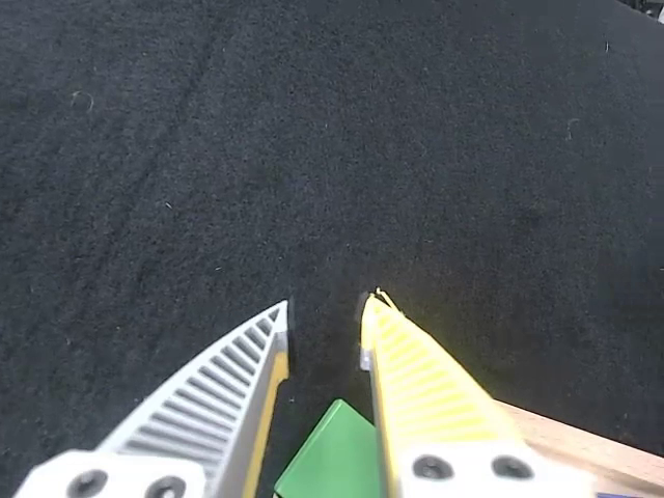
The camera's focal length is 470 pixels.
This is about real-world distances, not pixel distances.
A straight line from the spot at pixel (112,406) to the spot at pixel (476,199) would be 165 millimetres long.
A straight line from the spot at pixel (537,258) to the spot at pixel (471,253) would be 32 millimetres long.
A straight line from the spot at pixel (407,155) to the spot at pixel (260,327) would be 121 millimetres long.
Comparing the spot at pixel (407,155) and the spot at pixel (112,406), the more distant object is the spot at pixel (407,155).
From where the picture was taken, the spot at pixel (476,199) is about 211 millimetres away.
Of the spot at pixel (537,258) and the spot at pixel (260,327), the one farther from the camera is the spot at pixel (537,258).
